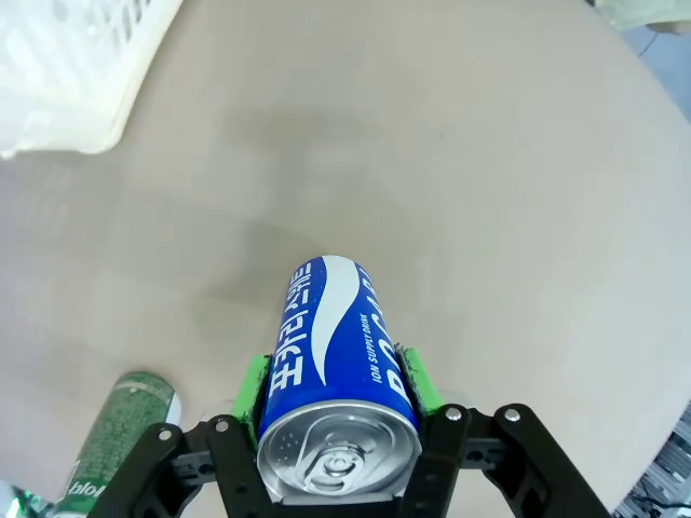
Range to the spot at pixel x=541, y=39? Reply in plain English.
Estimated at 23.3 cm.
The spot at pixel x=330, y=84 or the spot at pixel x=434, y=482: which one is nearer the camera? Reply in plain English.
The spot at pixel x=434, y=482, by the look of it.
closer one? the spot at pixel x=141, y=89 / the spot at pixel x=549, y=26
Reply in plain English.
The spot at pixel x=141, y=89 is closest.
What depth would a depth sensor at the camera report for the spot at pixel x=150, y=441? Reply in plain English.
Estimated at 9.1 cm.
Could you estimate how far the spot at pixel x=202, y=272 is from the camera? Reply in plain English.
About 22.8 cm from the camera.
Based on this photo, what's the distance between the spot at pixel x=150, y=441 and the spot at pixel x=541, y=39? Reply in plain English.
33.2 cm or so.
